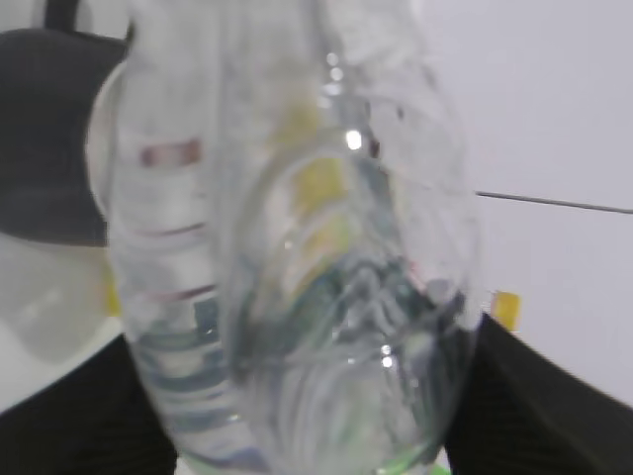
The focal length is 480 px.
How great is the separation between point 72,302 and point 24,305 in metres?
0.03

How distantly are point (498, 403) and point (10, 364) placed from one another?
0.896 ft

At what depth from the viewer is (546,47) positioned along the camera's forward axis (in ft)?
1.54

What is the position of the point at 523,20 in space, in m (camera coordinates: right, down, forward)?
(0.199, -0.194, 0.476)

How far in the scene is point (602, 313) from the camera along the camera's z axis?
16.70 inches

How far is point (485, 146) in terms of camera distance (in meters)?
0.48

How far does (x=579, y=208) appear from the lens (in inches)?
17.93

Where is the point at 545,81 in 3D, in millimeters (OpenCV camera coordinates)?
(218, -132, 470)

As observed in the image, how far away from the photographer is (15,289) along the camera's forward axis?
10.26 inches

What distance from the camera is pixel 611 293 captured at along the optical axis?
42.8cm

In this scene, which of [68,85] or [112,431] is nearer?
[112,431]

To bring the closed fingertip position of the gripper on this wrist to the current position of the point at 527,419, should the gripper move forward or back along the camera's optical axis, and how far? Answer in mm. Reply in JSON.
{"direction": "back", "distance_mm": 53}

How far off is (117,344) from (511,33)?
1.623 ft

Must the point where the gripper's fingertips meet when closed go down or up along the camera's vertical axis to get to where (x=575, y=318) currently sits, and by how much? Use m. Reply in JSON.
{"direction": "down", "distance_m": 0.061}

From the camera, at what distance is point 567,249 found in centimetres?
44.8

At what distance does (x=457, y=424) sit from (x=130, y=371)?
6.4cm

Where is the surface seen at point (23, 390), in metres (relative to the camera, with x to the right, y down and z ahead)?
(-0.164, 0.095, 0.272)

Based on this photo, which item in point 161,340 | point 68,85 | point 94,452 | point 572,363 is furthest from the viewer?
point 572,363

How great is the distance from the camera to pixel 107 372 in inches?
3.15

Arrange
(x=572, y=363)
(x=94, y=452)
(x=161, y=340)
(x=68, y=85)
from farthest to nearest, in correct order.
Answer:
(x=572, y=363)
(x=68, y=85)
(x=161, y=340)
(x=94, y=452)

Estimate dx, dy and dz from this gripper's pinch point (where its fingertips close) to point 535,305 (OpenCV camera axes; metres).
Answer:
(0.196, 0.052, 0.319)

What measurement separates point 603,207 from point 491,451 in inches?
17.35

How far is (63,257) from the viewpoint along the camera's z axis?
0.925 ft

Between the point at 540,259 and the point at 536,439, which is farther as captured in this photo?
the point at 540,259

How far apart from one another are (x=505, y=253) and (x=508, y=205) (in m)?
0.05

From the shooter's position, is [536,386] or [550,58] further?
[550,58]

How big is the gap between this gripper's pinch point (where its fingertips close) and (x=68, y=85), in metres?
0.12
